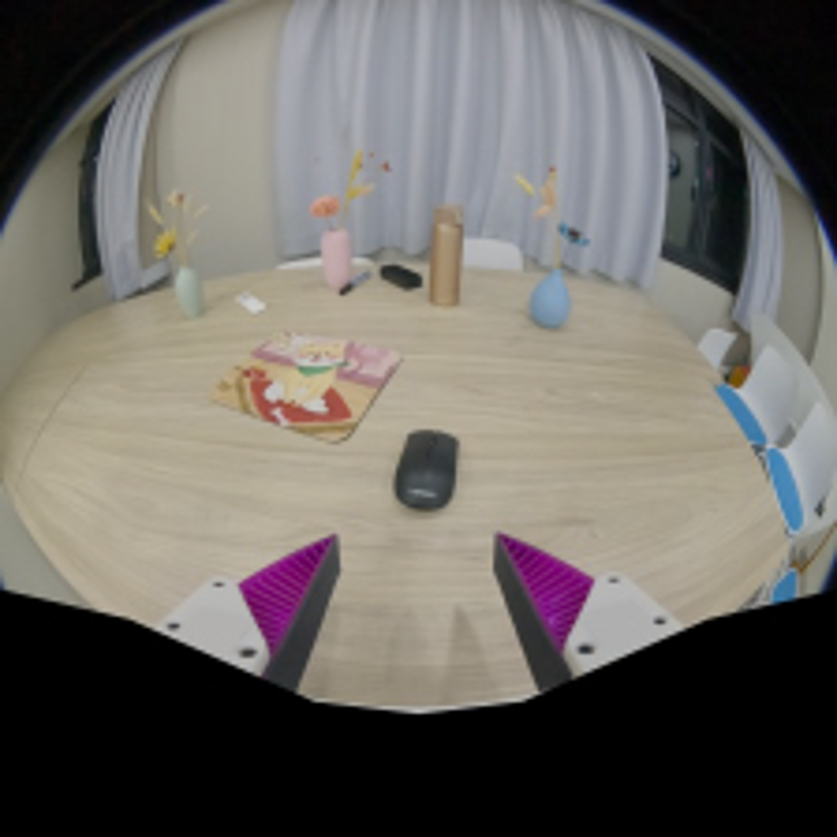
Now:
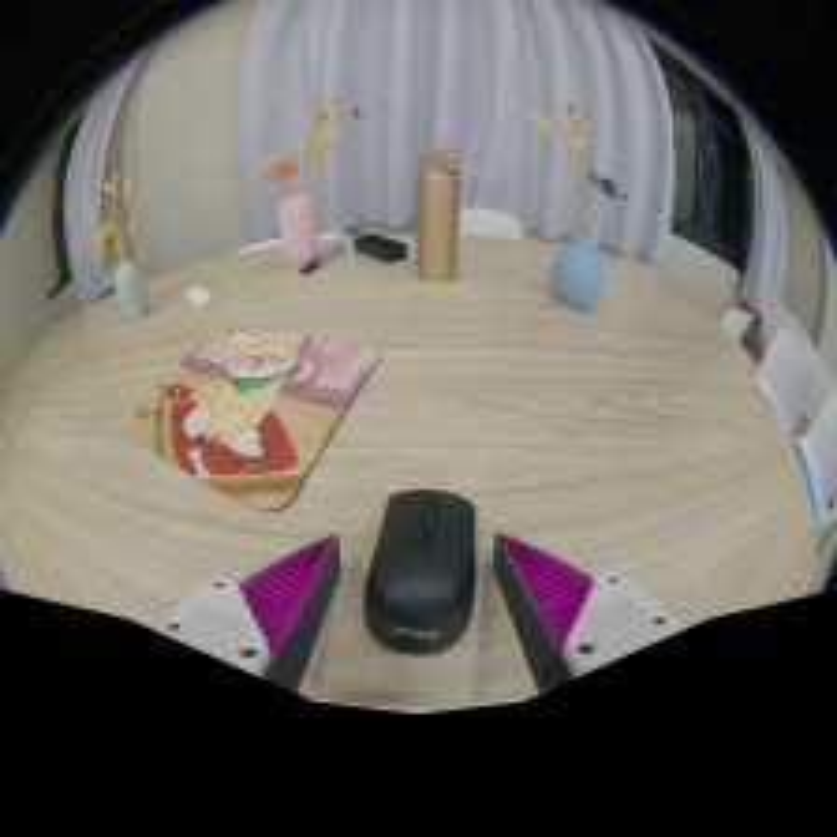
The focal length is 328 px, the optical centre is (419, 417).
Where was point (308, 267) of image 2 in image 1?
[344, 288]
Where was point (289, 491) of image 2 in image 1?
[347, 430]
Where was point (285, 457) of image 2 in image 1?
[343, 413]
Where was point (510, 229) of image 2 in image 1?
[509, 259]
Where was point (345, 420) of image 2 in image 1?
[381, 394]
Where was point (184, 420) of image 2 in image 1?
[264, 391]
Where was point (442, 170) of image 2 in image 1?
[450, 223]
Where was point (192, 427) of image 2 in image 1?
[271, 396]
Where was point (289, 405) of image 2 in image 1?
[343, 384]
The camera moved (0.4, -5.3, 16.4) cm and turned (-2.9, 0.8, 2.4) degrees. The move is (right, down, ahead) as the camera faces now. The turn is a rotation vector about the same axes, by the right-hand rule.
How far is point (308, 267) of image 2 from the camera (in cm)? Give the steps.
Match in image 1: (344, 288)
Lens distortion: too large to triangulate
Depth ≈ 51.2 cm
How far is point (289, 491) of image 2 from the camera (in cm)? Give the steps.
Match in image 1: (347, 430)
Lens distortion: too large to triangulate
Depth ≈ 22.2 cm
